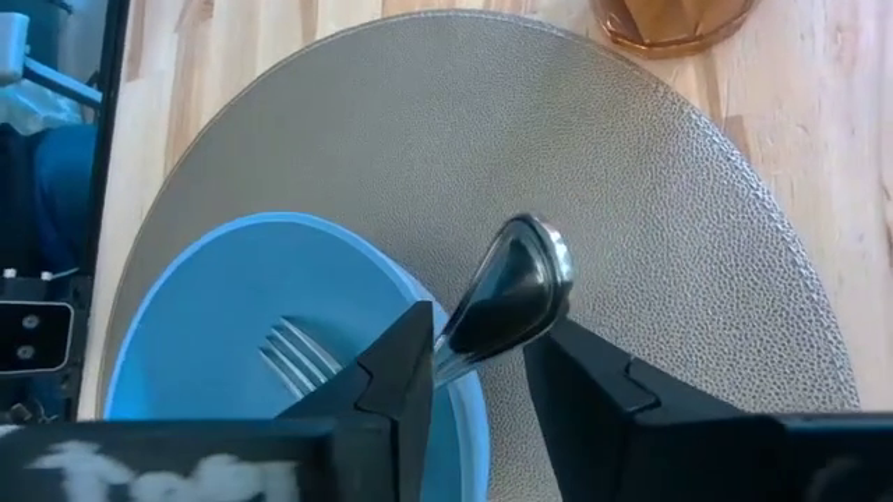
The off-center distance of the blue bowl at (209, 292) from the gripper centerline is 10.2 cm left.
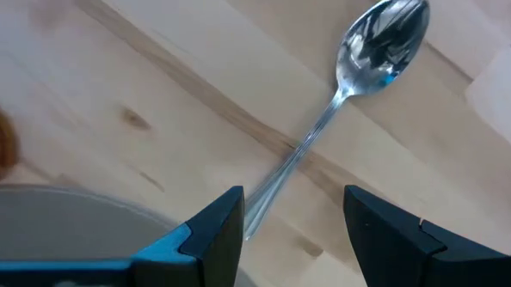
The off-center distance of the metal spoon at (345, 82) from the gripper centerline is 3.1 cm right.
